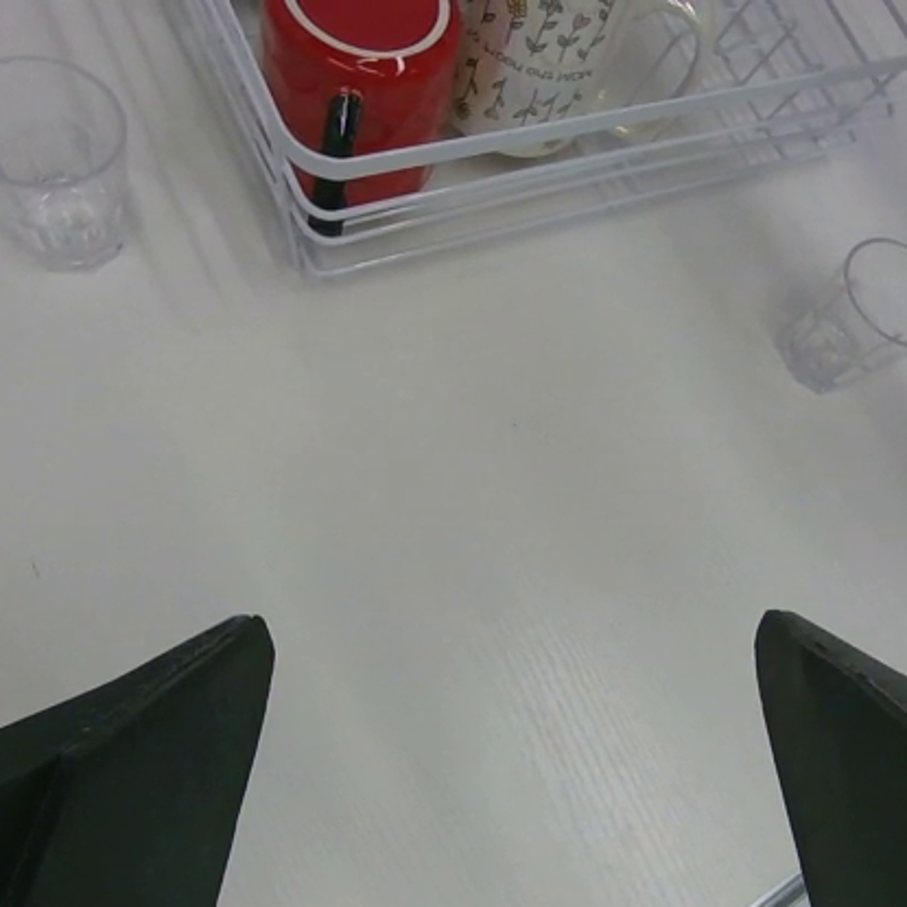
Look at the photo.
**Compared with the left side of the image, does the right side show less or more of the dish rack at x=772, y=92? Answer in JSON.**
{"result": "more"}

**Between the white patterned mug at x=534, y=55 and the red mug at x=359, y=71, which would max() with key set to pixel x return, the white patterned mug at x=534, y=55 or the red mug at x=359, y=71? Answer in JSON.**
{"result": "the white patterned mug"}

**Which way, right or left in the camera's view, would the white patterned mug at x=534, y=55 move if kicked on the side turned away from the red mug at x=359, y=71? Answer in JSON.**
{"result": "left"}

